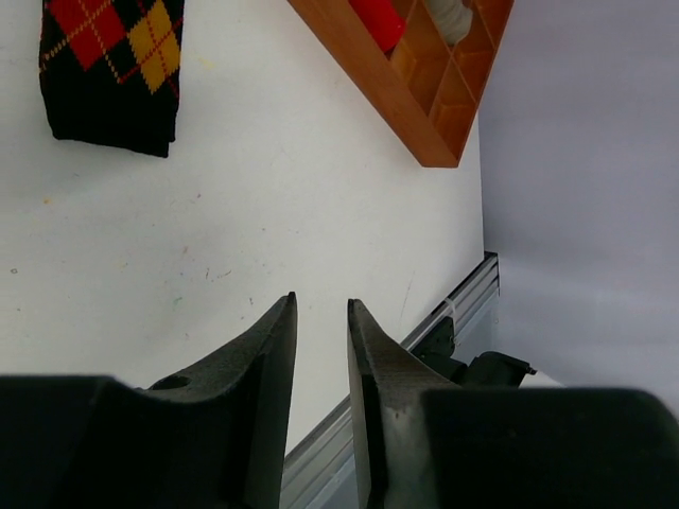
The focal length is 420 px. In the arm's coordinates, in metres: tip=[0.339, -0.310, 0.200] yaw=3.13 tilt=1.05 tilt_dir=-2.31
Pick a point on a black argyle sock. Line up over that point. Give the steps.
Black argyle sock: pixel (110, 65)
Spot straight below the gripper: (114, 249)
Offset right in the picture ≈ 0.002 m
Offset up in the picture ≈ 0.113 m
Picture right, in the arm's axes = (cos(yaw), sin(yaw)) = (cos(3.13), sin(3.13)) = (-1.000, 0.012)
Picture up, in the arm's axes = (-sin(yaw), cos(yaw)) = (-0.012, -1.000)
Move = offset right * picture right + offset up * picture up = 0.002 * (-1.000, 0.012) + 0.113 * (-0.012, -1.000) = (-0.003, -0.113) m
New position = tip + move = (0.339, -0.310) + (-0.003, -0.113) = (0.336, -0.423) m
Distance to move = sqrt((-0.003)^2 + (-0.113)^2) = 0.113 m
Lined up before the move (within 0.02 m)? 0.113 >= 0.02, so no
